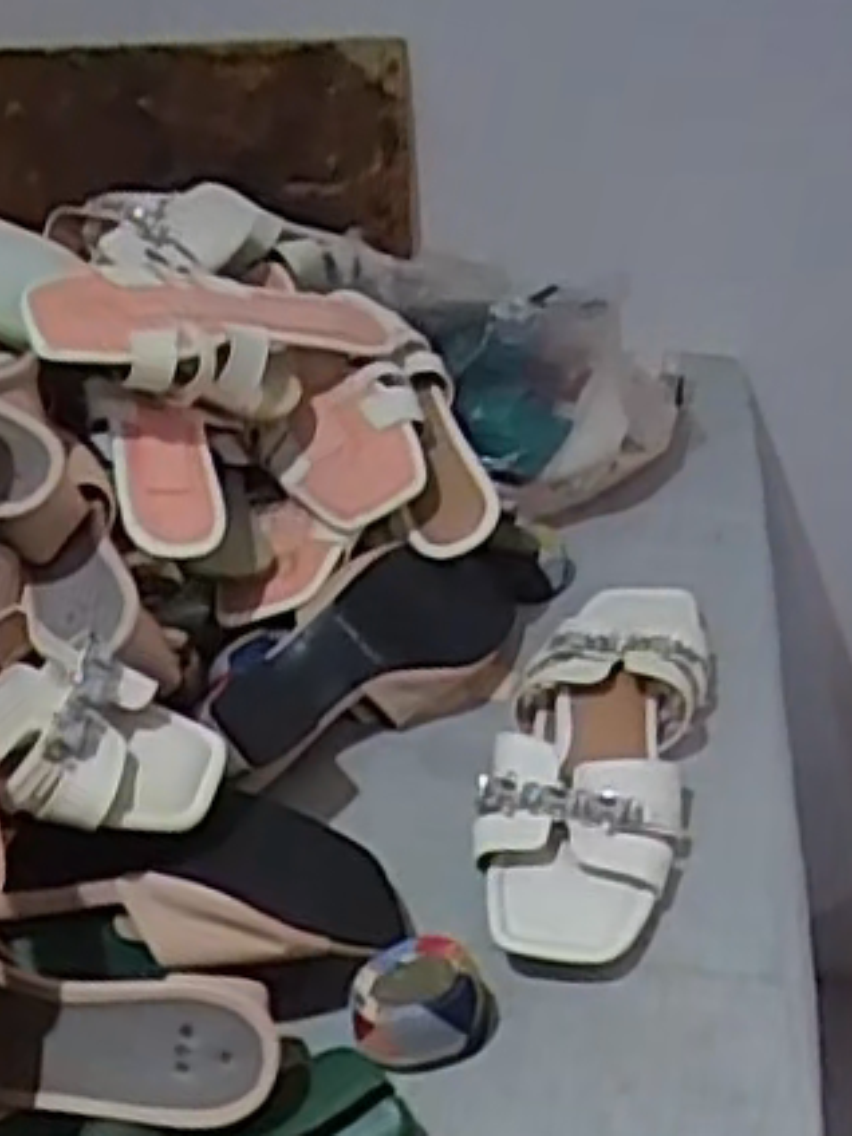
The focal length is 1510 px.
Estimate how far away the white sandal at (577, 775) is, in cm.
83.7
